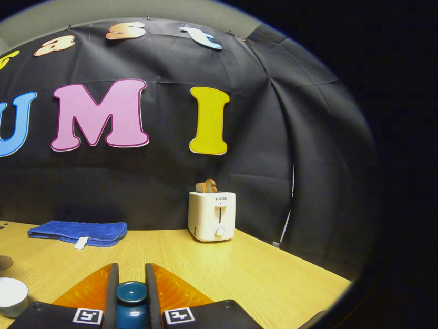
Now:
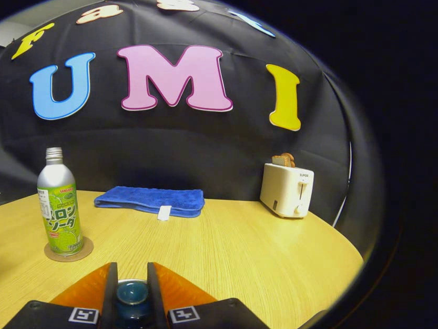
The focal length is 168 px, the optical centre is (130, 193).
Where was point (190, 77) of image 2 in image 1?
[110, 115]
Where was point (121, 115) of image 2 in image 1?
[51, 155]
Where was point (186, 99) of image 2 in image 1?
[105, 137]
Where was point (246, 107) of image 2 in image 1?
[164, 138]
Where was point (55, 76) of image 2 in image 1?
[4, 114]
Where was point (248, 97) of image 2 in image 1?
[168, 127]
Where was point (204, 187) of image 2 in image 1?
[129, 219]
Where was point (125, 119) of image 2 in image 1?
[55, 158]
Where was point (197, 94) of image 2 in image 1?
[115, 132]
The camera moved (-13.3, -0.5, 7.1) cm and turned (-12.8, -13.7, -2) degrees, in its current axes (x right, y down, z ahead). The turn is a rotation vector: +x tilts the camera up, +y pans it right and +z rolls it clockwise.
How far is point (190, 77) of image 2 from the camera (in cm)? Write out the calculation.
Same point in image 1: (110, 115)
Lens distortion: too large to triangulate
Depth ≈ 41.8 cm
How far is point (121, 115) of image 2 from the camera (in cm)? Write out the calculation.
Same point in image 1: (51, 155)
Lens distortion: too large to triangulate
Depth ≈ 56.1 cm
